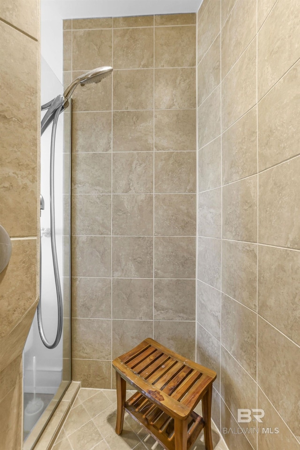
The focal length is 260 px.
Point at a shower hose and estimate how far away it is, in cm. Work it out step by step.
Pixel: (46, 121)
Opposite edges: (50, 348), (56, 97)
Size in the image = √((56 − 50)² + (348 − 97)²) = 251 px
Physical size ≈ 88.9 cm
Depth = focal length × physical size ÷ size in the image = 260 × 88.9 ÷ 251 = 92.1 cm
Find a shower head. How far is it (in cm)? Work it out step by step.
Pixel: (86, 80)
Opposite edges: (63, 94), (109, 66)
Size in the image = √((109 − 63)² + (94 − 66)²) = 54 px
Physical size ≈ 18.7 cm
Depth = focal length × physical size ÷ size in the image = 260 × 18.7 ÷ 54 = 90.0 cm
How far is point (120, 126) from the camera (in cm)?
108.5
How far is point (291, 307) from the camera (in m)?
0.594
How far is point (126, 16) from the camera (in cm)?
107.1
